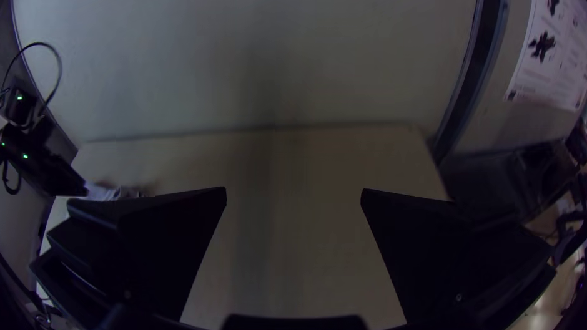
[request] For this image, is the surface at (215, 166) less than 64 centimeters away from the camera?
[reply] yes
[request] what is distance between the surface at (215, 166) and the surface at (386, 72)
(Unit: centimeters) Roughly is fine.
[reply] Roughly 42 centimeters in a straight line.
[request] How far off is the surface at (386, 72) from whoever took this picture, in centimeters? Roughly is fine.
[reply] Maybe 39 centimeters.
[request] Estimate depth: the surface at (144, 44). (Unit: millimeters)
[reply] Roughly 331 millimeters from the viewpoint.
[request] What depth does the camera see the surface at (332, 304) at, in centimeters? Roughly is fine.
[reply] About 27 centimeters from the camera.
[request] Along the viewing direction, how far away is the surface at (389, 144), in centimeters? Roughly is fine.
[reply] I'd estimate 45 centimeters.
